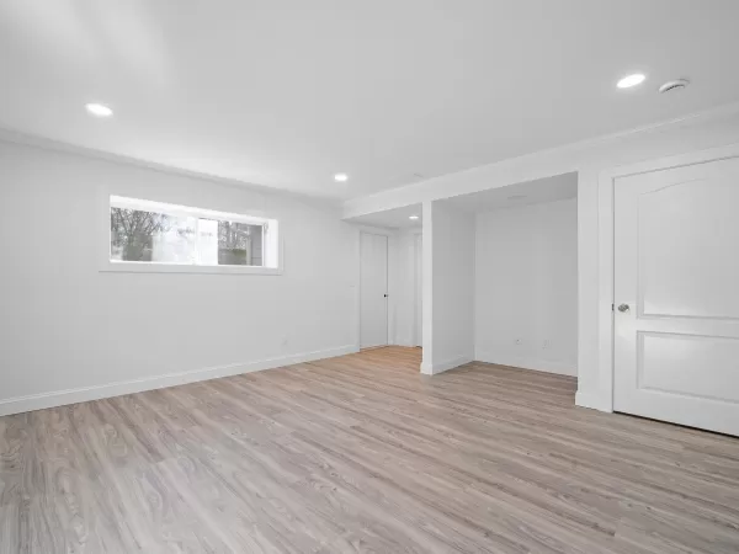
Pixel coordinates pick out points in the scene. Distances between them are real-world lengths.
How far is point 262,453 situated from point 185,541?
0.89 m

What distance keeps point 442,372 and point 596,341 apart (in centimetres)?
191

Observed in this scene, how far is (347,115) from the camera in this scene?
2894 mm

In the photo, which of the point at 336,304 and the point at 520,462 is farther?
the point at 336,304

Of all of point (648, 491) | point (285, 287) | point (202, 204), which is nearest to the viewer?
point (648, 491)

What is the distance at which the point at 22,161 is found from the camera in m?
3.31

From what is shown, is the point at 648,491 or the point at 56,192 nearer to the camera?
the point at 648,491

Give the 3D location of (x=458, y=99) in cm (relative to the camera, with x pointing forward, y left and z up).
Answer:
(266, -63, 127)

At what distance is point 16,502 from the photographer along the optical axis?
1.91 meters

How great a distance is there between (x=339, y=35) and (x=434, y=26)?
50 centimetres

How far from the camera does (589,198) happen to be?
349cm

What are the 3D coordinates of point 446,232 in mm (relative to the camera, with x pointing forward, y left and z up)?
(5012, -1031, 605)

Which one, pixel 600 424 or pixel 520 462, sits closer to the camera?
pixel 520 462

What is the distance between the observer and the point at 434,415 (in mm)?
3253

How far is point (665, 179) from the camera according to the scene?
3.11 meters

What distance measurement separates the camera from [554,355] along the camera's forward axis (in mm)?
4857

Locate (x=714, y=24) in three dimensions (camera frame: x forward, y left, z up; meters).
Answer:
(1.91, -1.75, 1.28)

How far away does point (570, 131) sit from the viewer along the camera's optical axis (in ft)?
10.6

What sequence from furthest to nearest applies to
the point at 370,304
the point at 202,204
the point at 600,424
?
the point at 370,304, the point at 202,204, the point at 600,424

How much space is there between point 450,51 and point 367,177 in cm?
250

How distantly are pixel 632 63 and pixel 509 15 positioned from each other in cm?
98

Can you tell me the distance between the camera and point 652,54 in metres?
2.16

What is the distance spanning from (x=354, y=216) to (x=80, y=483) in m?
4.52
